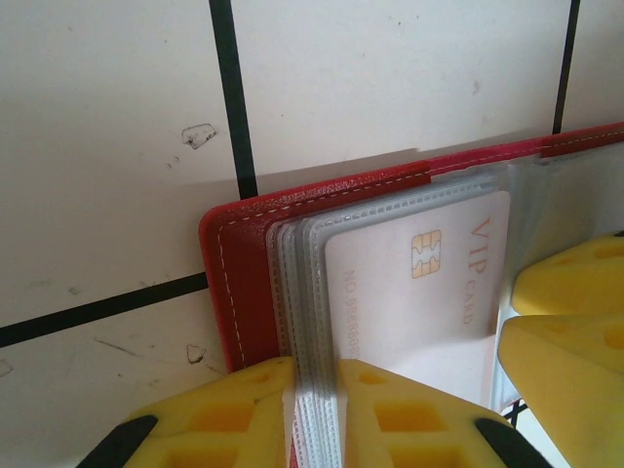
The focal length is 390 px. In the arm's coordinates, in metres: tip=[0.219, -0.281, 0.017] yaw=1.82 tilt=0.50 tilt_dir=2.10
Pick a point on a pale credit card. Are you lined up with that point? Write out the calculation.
Pale credit card: pixel (414, 278)
Spot straight below the gripper: (315, 376)
Offset right in the picture ~ 0.026 m
Offset up in the picture ~ 0.021 m
Picture right, in the arm's axes = (cos(yaw), sin(yaw)) = (cos(1.82), sin(1.82)) = (-0.247, 0.969)
Picture up, in the arm's axes = (-sin(yaw), cos(yaw)) = (-0.969, -0.247)
Move = offset right * picture right + offset up * picture up = 0.026 * (-0.247, 0.969) + 0.021 * (-0.969, -0.247) = (-0.027, 0.020) m
New position = tip + move = (0.219, -0.281) + (-0.027, 0.020) = (0.192, -0.261) m
Length of the move = sqrt((-0.027)**2 + 0.020**2) = 0.034 m
Lined up (within 0.02 m)? 0.034 >= 0.02, so no
